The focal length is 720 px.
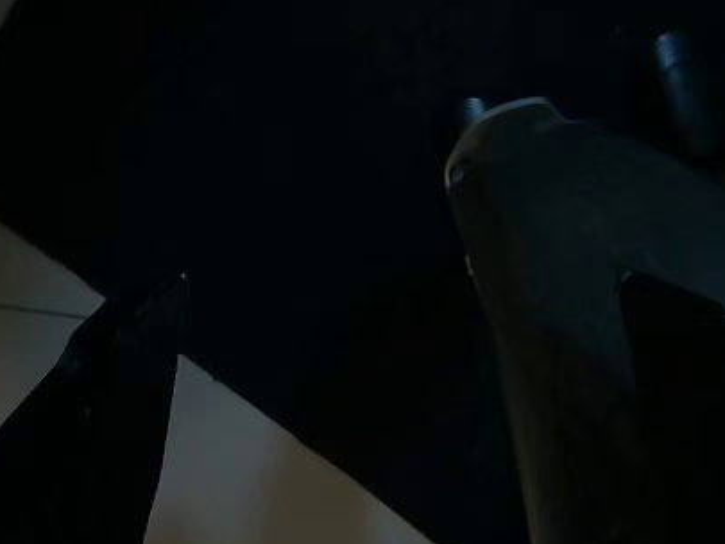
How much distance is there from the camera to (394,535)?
2.351ft

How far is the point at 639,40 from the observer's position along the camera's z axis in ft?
2.008

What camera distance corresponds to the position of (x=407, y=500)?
0.729m

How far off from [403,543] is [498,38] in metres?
0.480

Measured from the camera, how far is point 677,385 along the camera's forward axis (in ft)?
0.309

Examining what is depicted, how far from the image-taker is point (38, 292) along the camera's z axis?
25.34 inches

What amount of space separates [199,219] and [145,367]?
0.557 m

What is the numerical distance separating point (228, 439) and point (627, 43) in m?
0.505

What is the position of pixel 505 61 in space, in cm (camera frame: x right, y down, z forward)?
(12.2, -17.9, 60.1)

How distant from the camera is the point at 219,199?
24.88 inches

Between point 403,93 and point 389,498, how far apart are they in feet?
1.282

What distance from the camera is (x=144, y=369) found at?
0.094 metres

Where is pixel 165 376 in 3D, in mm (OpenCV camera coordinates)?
(-28, 15, 105)

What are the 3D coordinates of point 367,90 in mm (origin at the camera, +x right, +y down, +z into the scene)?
(5, -157, 611)

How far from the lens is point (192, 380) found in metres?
0.667

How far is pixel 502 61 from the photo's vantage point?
1.958ft

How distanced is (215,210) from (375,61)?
0.624 feet
